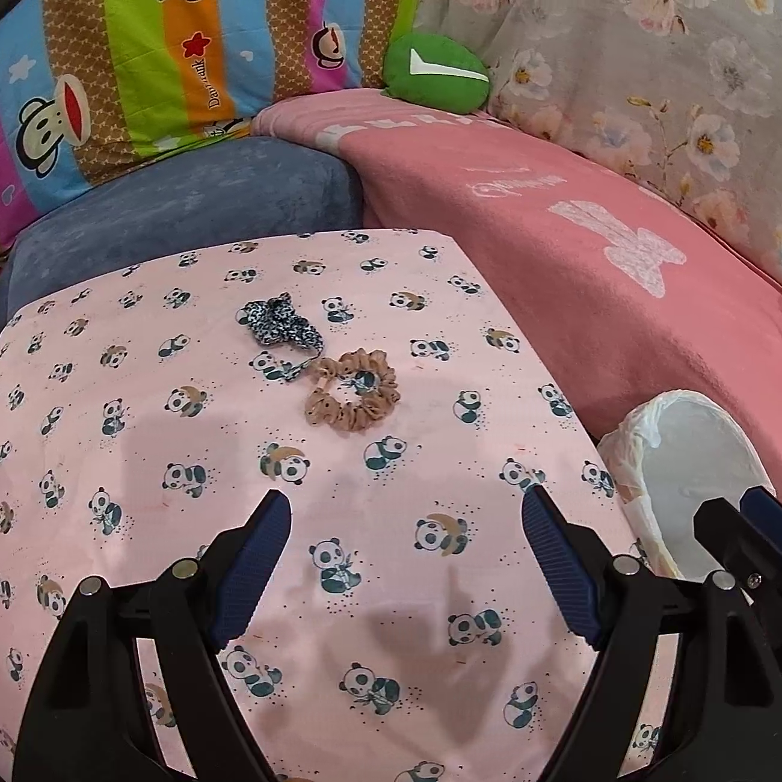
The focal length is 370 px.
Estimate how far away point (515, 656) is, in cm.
18.1
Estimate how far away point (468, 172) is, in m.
0.51
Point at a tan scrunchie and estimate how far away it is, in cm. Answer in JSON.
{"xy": [350, 416], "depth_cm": 26.9}
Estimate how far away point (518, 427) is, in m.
0.29
